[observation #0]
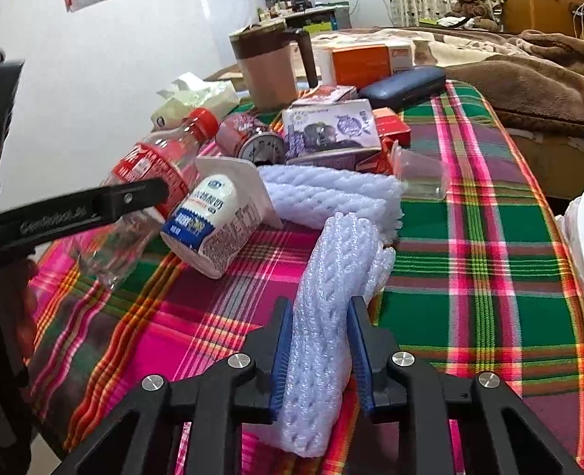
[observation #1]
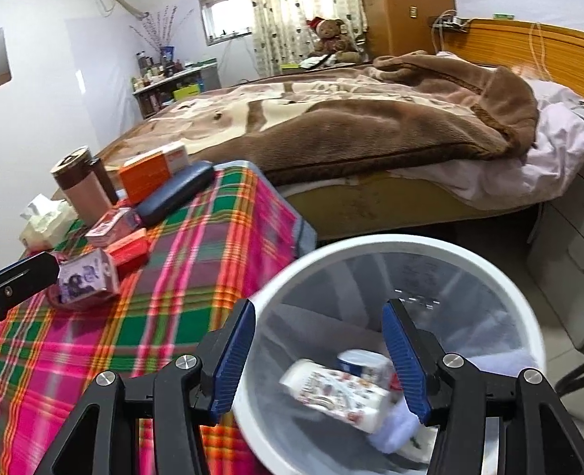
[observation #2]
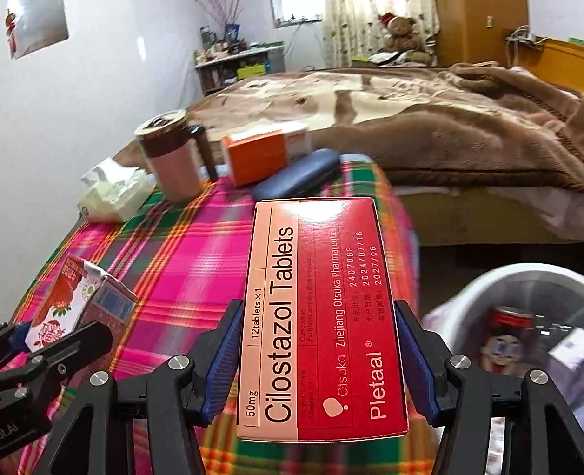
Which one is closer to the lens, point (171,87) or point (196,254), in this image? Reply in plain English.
In the depth comparison of point (171,87) and point (196,254), the closer one is point (196,254).

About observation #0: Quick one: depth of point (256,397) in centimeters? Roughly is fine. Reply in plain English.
Relative to the camera, point (256,397) sits at a depth of 7 cm.

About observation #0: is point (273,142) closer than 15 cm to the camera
Nope

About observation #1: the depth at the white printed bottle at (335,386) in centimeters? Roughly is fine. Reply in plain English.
The range from the camera to the white printed bottle at (335,386) is 20 cm.

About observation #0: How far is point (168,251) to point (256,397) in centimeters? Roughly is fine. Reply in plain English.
The distance from point (168,251) to point (256,397) is 18 cm.

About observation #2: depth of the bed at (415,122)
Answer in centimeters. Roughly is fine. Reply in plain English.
The distance from the camera to the bed at (415,122) is 58 cm.

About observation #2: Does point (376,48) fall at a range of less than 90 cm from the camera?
Nope

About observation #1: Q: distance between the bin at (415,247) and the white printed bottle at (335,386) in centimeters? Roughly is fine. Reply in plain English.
A straight line from the bin at (415,247) to the white printed bottle at (335,386) would be 15 cm long.

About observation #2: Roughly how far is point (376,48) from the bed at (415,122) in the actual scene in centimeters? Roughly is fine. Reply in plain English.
Point (376,48) and the bed at (415,122) are 211 cm apart.

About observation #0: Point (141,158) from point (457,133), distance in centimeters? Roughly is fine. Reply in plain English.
Point (457,133) lies at a distance from point (141,158) of about 28 cm.

